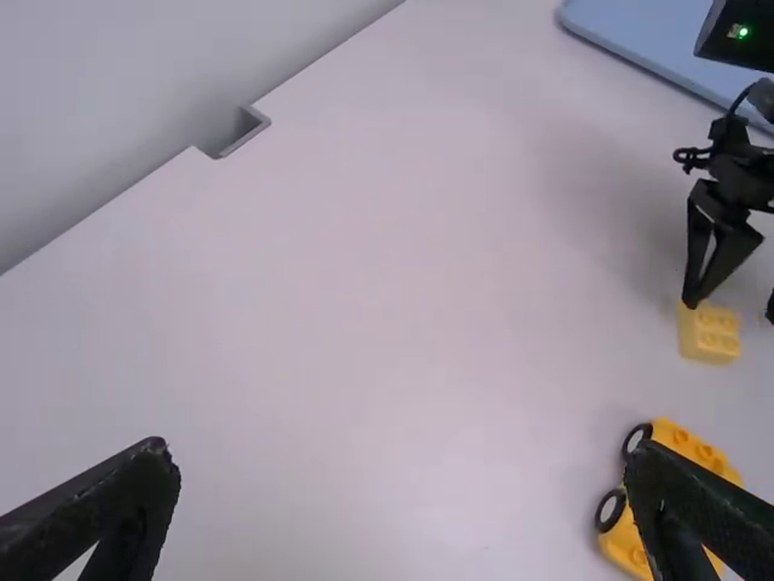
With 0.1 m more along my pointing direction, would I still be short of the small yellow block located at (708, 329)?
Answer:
Yes
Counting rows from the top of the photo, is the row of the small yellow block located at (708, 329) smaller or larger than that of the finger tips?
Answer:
Smaller
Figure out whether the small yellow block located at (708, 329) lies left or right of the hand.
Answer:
Right
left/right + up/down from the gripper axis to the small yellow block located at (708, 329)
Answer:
Right by 0.224 m and down by 0.099 m
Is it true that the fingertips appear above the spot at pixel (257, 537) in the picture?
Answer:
Yes
